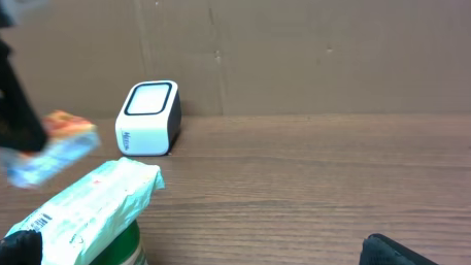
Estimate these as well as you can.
How much more forward travel do the fingers need to be level with the packet at pixel (89, 213) (inches)? Digits only.
5.0
How far do I need to slide sideways to line up with the packet at pixel (89, 213) (inches)?
left by 3.3
